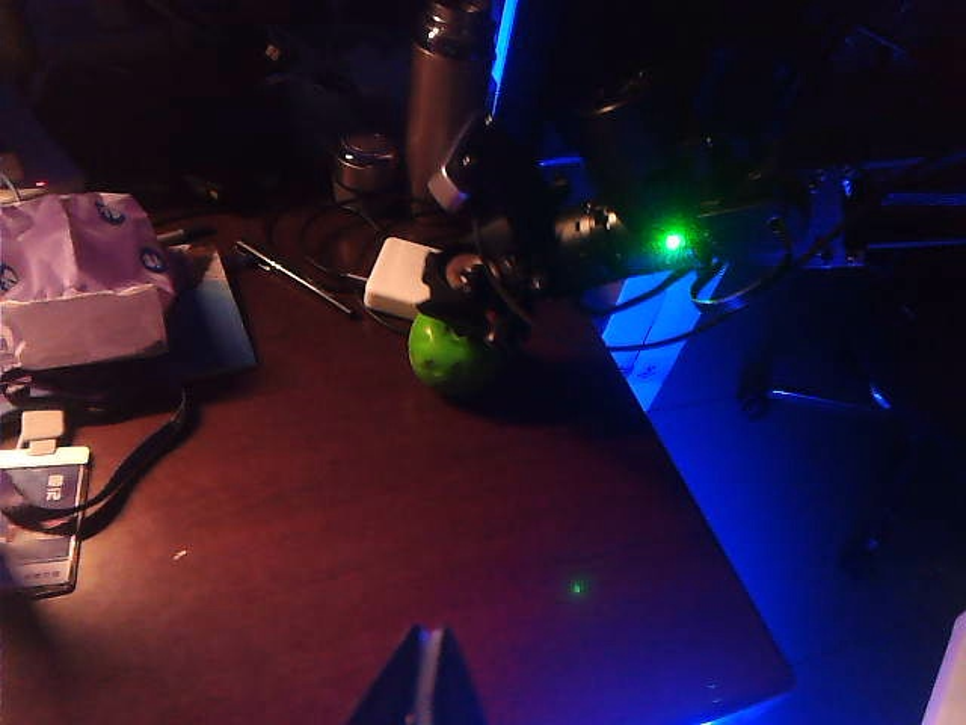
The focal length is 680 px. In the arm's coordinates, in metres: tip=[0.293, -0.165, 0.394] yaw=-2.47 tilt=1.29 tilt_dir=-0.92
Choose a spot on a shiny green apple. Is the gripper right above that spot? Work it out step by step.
Shiny green apple: at (449, 358)
Where the gripper would land: below the picture
Error right in the picture ≈ -0.001 m
Error up in the picture ≈ 0.339 m
Picture right, in the arm's axes = (cos(yaw), sin(yaw)) = (cos(-2.47), sin(-2.47)) = (-0.783, -0.622)
Picture up, in the arm's axes = (-sin(yaw), cos(yaw)) = (0.622, -0.783)
Move = error right · picture right + error up · picture up = -0.001 · (-0.783, -0.622) + 0.339 · (0.622, -0.783) = (0.212, -0.265) m
New position = tip + move = (0.293, -0.165) + (0.212, -0.265) = (0.505, -0.430) m
Length of the move = √(0.212² + (-0.265)²) = 0.339 m
Lined up (within 0.02 m)? 0.339 ≥ 0.02, so no
